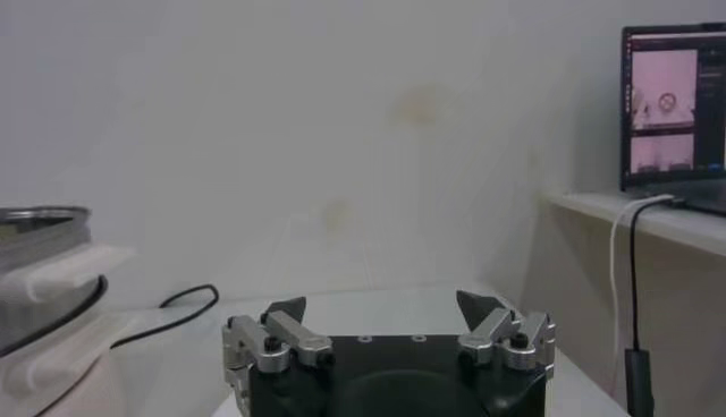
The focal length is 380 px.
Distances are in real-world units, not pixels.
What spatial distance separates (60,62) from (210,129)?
0.238 m

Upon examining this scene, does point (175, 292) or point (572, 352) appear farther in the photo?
point (572, 352)

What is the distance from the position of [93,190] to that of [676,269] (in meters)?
1.097

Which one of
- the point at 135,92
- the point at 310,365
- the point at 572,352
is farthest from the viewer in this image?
the point at 572,352

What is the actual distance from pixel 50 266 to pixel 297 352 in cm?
22.5

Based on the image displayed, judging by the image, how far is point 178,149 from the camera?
61.0 centimetres

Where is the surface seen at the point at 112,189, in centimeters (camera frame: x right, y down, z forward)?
(-42.2, -4.3, 61.7)

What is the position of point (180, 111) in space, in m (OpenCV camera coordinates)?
(-0.297, -0.167, 0.596)

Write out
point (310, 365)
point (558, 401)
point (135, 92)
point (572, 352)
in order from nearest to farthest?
point (310, 365)
point (558, 401)
point (135, 92)
point (572, 352)

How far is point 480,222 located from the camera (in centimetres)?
68.6

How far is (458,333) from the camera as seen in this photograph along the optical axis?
527 millimetres

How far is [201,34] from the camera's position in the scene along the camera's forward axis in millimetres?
576

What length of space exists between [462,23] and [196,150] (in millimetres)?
485

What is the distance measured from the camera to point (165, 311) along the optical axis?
0.635 meters

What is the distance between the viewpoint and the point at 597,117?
671 millimetres

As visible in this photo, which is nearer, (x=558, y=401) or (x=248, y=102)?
(x=558, y=401)

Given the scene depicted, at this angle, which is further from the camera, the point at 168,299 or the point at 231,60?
the point at 168,299

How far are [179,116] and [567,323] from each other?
32.03 inches

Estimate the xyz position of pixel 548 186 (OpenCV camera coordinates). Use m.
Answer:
(0.337, -0.054, 0.687)

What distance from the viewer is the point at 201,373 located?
464 millimetres

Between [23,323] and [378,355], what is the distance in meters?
0.265

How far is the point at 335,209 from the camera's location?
25.68 inches

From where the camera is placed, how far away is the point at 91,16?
55.7 cm
